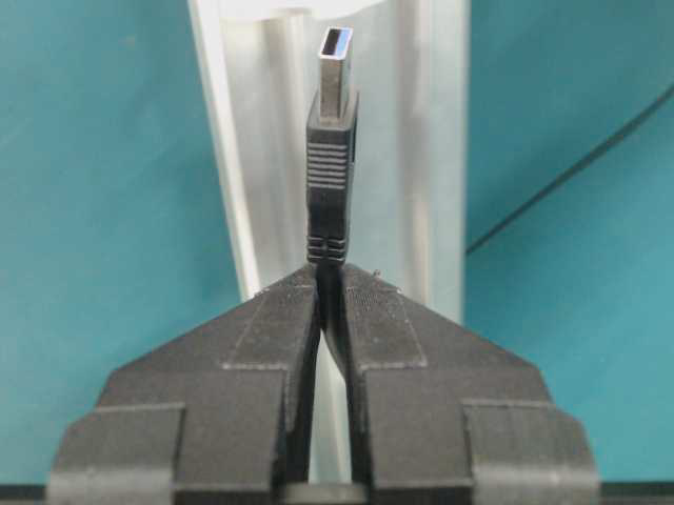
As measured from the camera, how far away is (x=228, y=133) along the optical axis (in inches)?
6.95

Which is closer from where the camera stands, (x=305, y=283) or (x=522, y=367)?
(x=522, y=367)

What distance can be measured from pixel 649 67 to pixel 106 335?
0.187 metres

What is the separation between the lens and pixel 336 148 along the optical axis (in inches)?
4.55

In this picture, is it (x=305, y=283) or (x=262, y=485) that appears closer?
(x=262, y=485)

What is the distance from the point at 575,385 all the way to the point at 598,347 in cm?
1.9

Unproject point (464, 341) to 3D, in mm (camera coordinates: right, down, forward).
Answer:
(20, 12, 105)

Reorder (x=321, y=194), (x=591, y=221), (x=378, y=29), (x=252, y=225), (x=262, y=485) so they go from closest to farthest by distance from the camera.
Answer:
(x=262, y=485)
(x=321, y=194)
(x=378, y=29)
(x=252, y=225)
(x=591, y=221)

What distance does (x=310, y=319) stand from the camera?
4.74 inches

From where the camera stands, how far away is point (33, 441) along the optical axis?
220 millimetres

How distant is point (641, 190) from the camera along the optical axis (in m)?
0.238

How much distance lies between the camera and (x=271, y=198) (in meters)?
0.190

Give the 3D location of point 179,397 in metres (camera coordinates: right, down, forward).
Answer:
(-0.019, 0.017, 0.086)

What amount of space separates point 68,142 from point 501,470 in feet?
0.469

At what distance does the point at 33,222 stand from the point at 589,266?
0.186 meters

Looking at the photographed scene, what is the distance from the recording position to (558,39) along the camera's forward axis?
200 millimetres

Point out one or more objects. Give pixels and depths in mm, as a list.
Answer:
- plug (329, 179): 119 mm

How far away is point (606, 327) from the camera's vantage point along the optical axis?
26.7 cm
